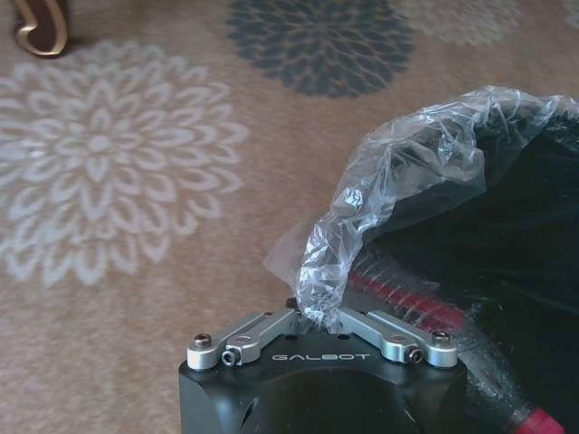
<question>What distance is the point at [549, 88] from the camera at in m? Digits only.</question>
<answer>0.703</answer>
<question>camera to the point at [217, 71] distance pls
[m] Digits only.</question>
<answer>0.624</answer>
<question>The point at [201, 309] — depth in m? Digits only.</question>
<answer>0.455</answer>
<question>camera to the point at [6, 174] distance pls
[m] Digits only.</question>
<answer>0.501</answer>
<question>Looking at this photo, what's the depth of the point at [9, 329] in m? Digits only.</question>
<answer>0.421</answer>
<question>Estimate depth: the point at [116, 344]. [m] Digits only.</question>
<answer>0.427</answer>
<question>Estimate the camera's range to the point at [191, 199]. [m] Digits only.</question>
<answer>0.518</answer>
